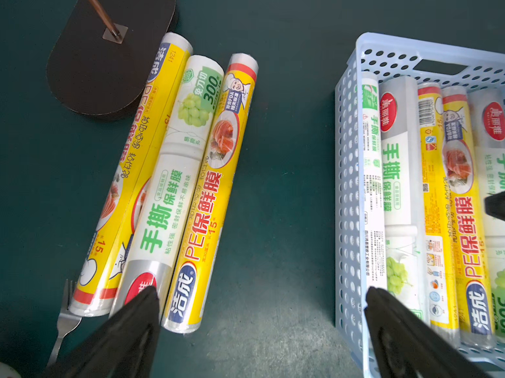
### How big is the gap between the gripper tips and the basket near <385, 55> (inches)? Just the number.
11.7

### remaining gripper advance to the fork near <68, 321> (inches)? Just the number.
3.3

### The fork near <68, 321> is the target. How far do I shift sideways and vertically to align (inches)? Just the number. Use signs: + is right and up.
-8.4, -5.9

